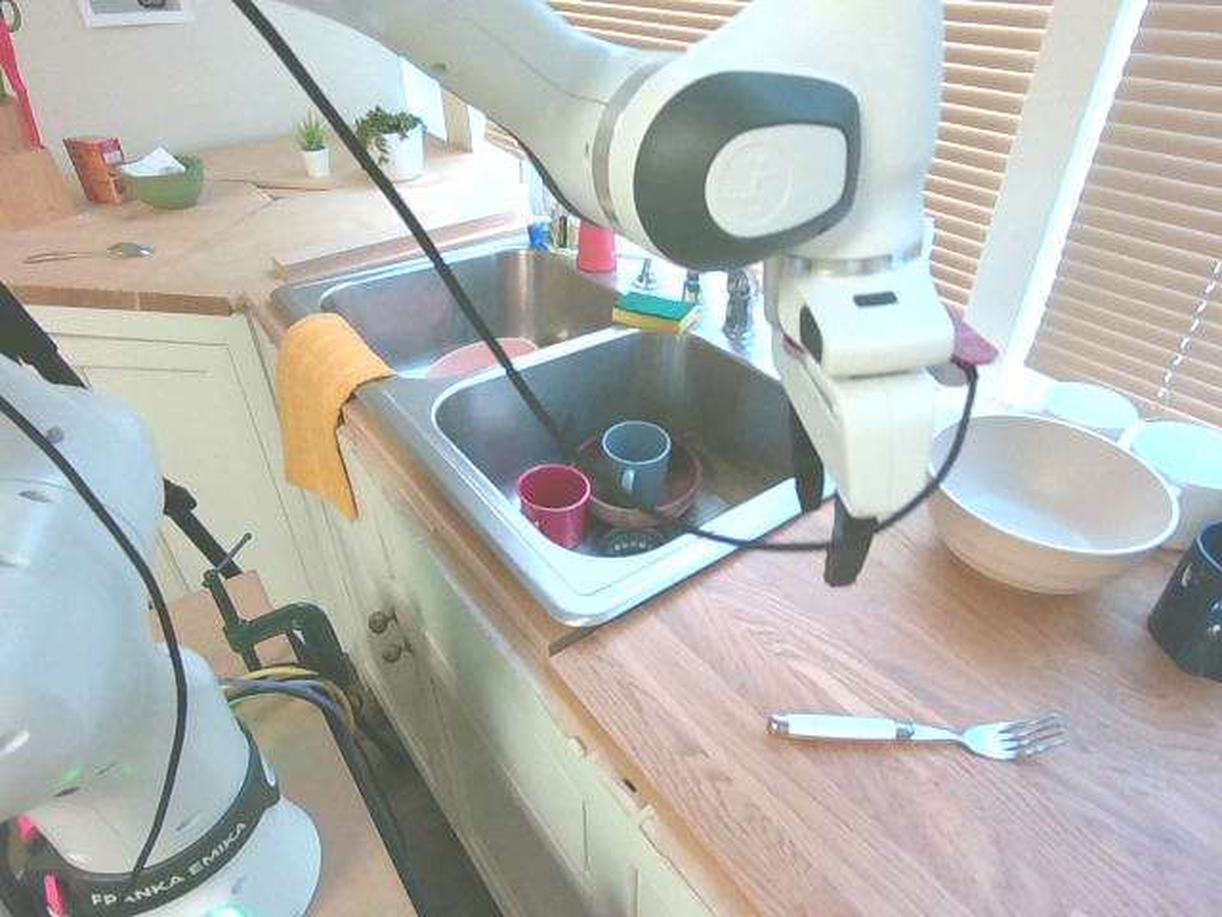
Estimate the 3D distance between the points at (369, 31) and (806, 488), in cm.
39.7
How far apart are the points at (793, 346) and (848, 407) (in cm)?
8.2
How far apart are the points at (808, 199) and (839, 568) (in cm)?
24.3
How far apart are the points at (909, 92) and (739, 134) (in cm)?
9.7
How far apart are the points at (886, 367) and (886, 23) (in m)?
0.150
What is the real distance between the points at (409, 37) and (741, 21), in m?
0.152
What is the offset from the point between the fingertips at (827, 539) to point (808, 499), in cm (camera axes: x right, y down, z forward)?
-0.6, -2.7, 3.0
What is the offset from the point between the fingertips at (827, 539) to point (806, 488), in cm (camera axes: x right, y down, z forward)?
-0.8, -3.5, 2.5
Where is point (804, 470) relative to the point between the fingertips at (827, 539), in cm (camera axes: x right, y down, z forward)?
-1.2, -4.8, 1.7
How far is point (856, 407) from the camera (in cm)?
37.0
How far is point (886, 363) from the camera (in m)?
0.363
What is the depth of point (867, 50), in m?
0.330
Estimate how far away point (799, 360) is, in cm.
48.2
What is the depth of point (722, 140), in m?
0.307
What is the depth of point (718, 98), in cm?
30.7
